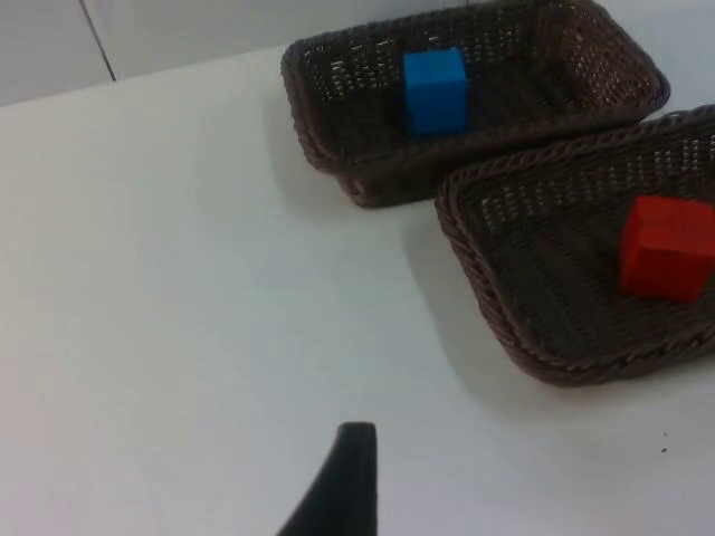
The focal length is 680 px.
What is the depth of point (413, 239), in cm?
54.7
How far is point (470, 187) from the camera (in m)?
0.500
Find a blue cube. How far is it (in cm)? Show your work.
Position in the image: (436, 77)
Edges: (431, 51), (441, 132)
Size in the image = √((441 - 431)² + (132 - 51)²) = 82 px
Real size ≈ 6.8 cm
Depth = focal length × real size / size in the image = 680 × 6.8 / 82 = 56.4 cm
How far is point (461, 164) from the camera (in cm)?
52.7
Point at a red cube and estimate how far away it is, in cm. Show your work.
Position in the image: (668, 235)
Edges: (662, 297), (675, 198)
Size in the image = √((675 - 662)² + (297 - 198)²) = 100 px
Real size ≈ 6.6 cm
Depth = focal length × real size / size in the image = 680 × 6.6 / 100 = 44.9 cm
